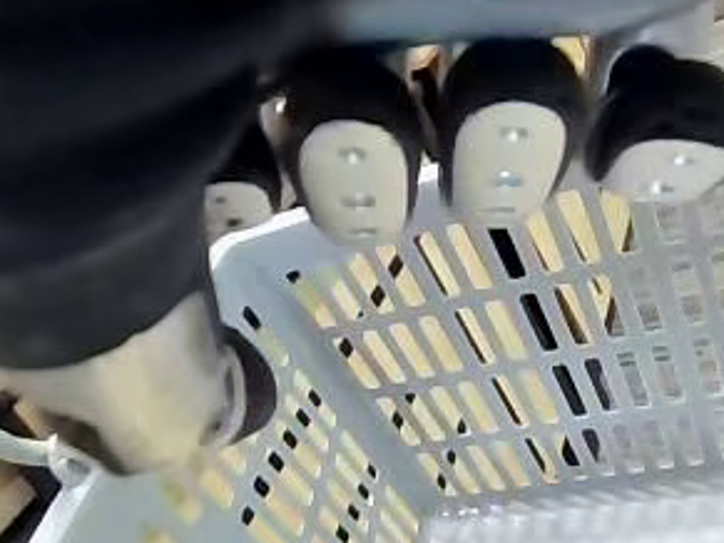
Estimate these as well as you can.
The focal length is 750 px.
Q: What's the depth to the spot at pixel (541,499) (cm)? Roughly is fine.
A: Approximately 40 cm.
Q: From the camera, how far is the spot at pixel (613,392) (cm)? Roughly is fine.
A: 35 cm.
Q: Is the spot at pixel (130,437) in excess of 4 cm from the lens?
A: Yes
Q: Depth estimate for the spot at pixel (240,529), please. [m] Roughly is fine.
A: Estimated at 0.31 m.
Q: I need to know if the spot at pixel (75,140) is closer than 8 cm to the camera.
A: Yes
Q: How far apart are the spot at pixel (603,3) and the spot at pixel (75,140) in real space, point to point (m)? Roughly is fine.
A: Somewhere around 0.05 m.
